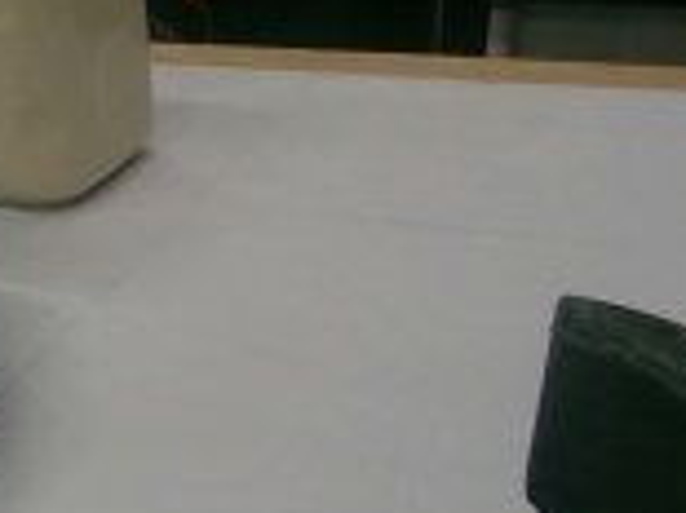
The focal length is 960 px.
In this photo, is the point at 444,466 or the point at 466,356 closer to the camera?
the point at 444,466

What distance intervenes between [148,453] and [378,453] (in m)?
0.055

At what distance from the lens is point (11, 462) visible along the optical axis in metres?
0.224

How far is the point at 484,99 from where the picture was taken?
1.453 ft

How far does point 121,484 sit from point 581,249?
17.1 centimetres

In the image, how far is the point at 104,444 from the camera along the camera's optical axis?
0.232m

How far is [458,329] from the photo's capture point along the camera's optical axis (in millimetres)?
282

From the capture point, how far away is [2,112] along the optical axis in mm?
327

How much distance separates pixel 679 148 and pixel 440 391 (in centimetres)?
18.2

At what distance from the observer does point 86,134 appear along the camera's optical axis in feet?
1.125

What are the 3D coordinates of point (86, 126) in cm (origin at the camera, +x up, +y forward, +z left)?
(4.8, 34.2, 9.3)

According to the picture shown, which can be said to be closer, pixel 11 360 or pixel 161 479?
pixel 161 479

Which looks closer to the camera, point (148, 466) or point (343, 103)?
point (148, 466)

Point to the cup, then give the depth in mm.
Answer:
(15, 37), 313 mm

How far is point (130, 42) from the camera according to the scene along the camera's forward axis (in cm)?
35.9

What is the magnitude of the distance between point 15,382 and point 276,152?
172 millimetres

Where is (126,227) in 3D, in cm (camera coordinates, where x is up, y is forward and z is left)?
(1.1, 33.7, 7.7)

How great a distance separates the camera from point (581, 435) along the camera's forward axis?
0.101 m
